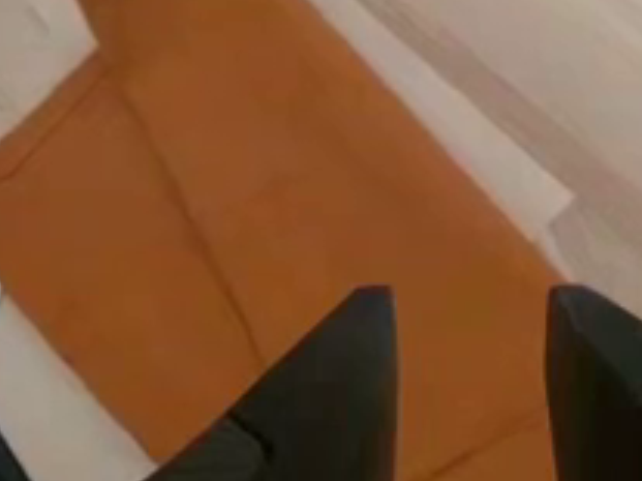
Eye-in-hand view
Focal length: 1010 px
is the orange-brown cloth near 243,178 closer than 9 in to the camera
Return JSON.
=> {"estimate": false}
Where along the depth axis is the point at 237,63, counting from the camera, in inches? Return JSON.
=> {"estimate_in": 14.6}
Estimate the real-world distance between the orange-brown cloth near 243,178 and the point at 324,364. Report lengths in inches. Return JSON.
=> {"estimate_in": 10.9}
I need the actual distance from the point at 308,445 to the point at 48,94, not the on-screen one. Report lengths in inches. Return JSON.
=> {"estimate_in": 14.2}
the depth at the point at 308,445, in inches? Return JSON.
=> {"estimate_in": 2.8}
whats closer to the camera the point at 252,377 or the point at 324,364
Return JSON.
=> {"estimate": "point at 324,364"}
Estimate the distance from the camera to the point at 544,268. Report lengths in inches. Return JSON.
=> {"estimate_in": 12.4}
Which is closer to the camera if you compare the point at 597,7 and the point at 48,94? Return JSON.
=> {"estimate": "point at 597,7"}
